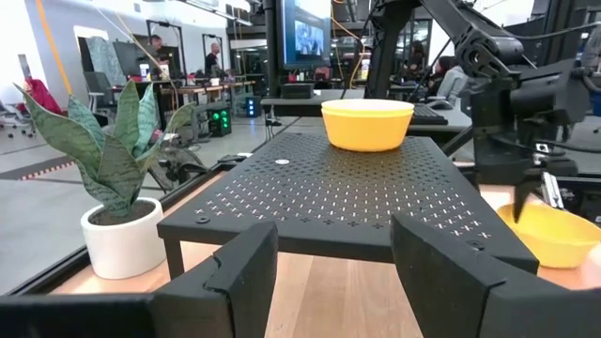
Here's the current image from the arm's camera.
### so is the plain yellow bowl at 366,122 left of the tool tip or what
no

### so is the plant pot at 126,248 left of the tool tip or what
yes

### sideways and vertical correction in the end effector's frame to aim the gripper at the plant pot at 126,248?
left by 22.9 centimetres, down by 16.0 centimetres

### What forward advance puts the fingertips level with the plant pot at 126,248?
around 22.0 centimetres

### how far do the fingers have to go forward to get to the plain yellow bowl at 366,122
around 26.6 centimetres

